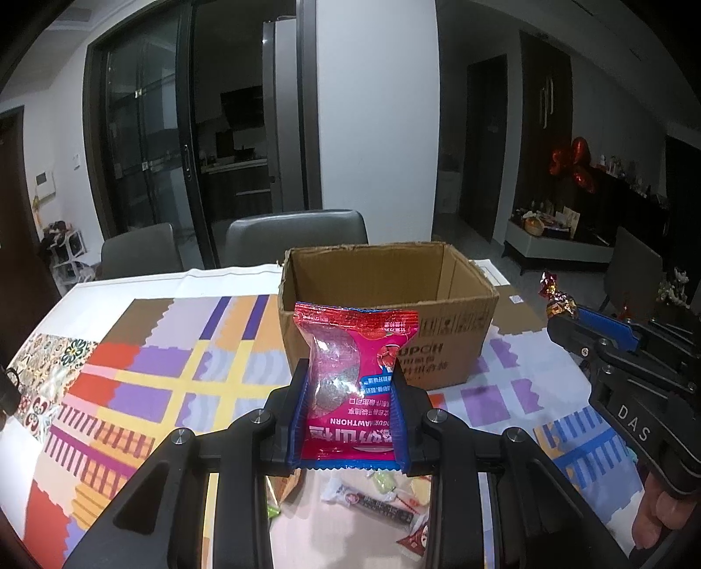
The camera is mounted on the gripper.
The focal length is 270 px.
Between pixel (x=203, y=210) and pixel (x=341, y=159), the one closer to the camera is pixel (x=341, y=159).
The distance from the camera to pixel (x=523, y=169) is 1.855 metres.
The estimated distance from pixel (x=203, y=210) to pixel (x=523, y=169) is 2.577 metres.
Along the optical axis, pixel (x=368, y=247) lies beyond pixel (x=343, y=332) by 0.260 metres.
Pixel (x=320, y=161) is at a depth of 1.198 metres.
